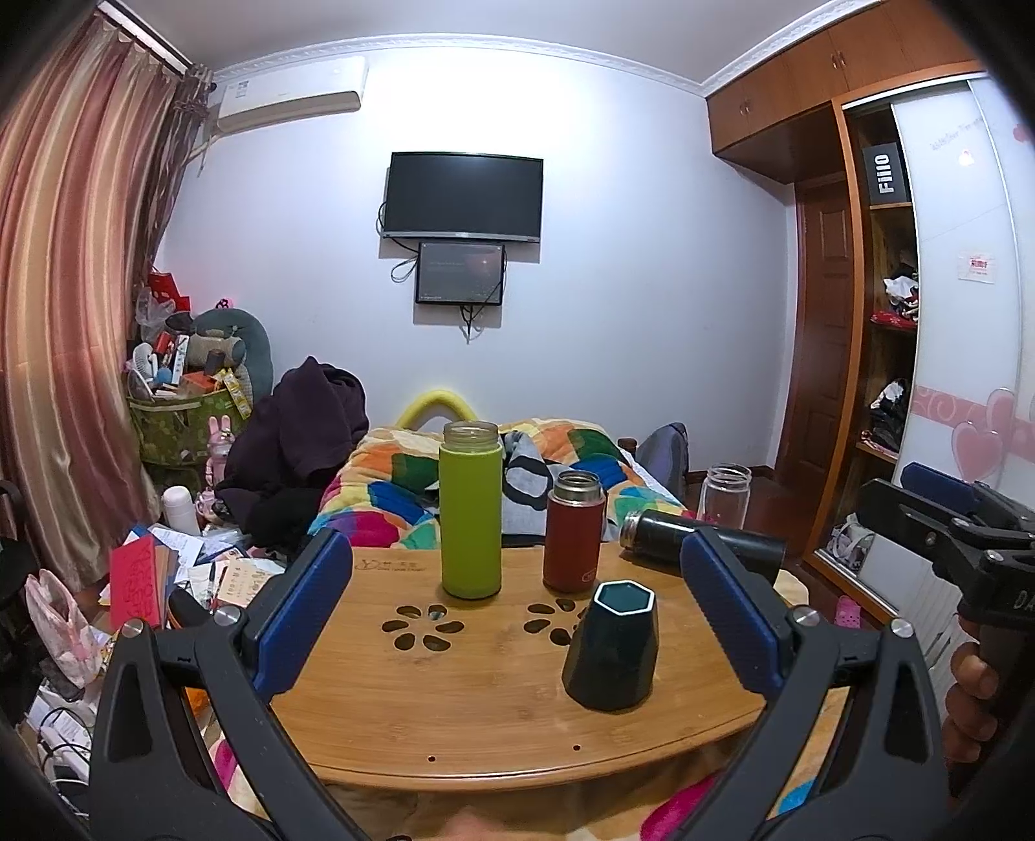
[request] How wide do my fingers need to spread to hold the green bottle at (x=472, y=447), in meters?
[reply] It's about 0.060 m across.
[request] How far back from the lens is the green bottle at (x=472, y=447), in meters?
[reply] Approximately 0.364 m.
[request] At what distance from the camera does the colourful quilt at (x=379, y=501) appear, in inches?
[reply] Depth: 31.4 in.
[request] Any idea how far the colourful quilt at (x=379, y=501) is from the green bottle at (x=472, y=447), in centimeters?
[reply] 52.4 cm
